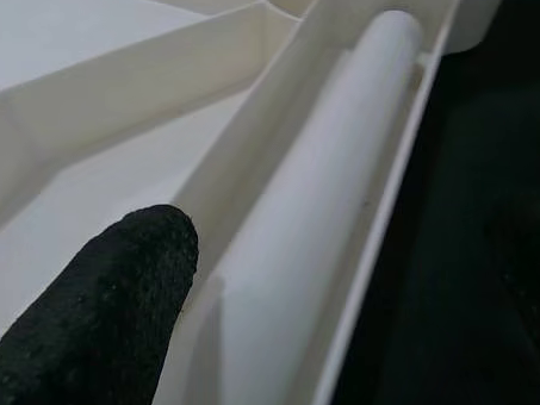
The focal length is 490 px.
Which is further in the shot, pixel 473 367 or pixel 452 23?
pixel 452 23

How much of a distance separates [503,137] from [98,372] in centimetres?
18.2

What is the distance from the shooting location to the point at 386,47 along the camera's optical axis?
0.185 meters

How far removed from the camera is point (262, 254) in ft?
0.400

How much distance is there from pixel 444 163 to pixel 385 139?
0.040 meters

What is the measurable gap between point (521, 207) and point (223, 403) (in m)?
0.070

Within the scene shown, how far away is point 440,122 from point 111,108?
0.130 metres

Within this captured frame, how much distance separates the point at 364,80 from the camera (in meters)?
0.169

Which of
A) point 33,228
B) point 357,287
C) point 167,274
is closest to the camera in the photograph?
point 167,274

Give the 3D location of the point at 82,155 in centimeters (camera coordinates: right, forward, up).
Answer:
(-6.5, 17.2, 1.6)

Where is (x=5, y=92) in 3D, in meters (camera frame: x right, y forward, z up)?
(-0.084, 0.158, 0.035)

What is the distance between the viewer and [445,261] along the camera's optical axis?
0.157 m

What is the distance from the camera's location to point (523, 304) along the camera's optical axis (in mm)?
86

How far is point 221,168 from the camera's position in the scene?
15.1 centimetres

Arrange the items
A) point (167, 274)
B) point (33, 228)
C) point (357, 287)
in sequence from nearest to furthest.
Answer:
point (167, 274)
point (357, 287)
point (33, 228)

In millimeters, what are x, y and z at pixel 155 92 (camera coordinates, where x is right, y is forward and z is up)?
(-42, 180, 40)

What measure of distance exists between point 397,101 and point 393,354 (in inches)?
3.32

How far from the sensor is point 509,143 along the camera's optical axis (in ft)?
0.627

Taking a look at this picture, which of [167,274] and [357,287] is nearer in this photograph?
[167,274]

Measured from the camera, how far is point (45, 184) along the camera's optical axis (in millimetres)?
165

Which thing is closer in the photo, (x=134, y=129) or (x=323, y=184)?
(x=323, y=184)

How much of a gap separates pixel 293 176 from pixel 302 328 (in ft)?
0.144

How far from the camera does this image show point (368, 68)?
17.5cm
